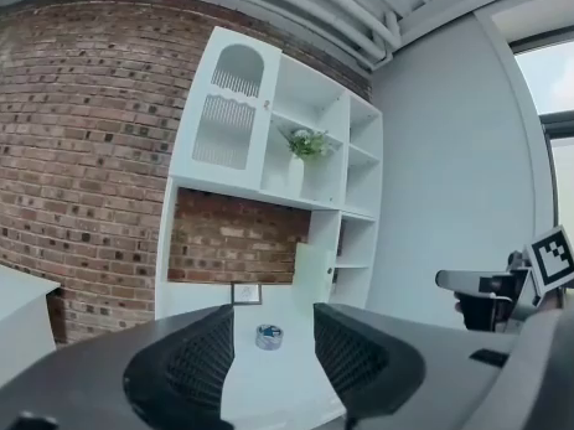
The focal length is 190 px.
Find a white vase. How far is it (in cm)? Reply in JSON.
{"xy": [294, 181], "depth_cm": 79.1}
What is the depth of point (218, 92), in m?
0.583
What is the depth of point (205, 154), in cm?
57.5
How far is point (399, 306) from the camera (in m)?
0.983
